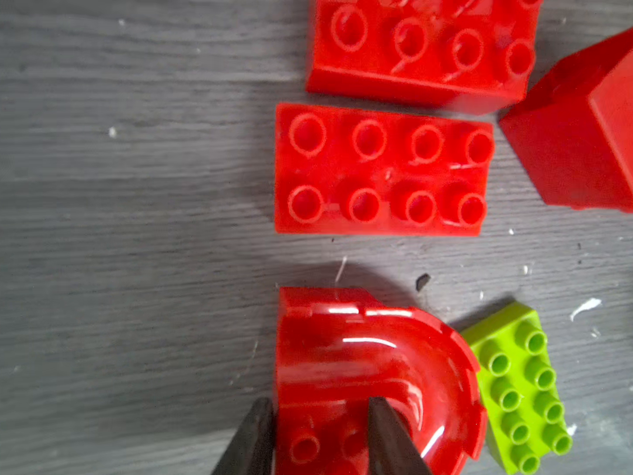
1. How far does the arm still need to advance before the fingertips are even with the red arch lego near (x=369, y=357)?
Approx. 0.008 m.
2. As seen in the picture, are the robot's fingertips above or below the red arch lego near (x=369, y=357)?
The robot's fingertips appear below the red arch lego near (x=369, y=357) in the picture.
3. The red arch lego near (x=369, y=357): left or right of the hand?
Confirmed: right.
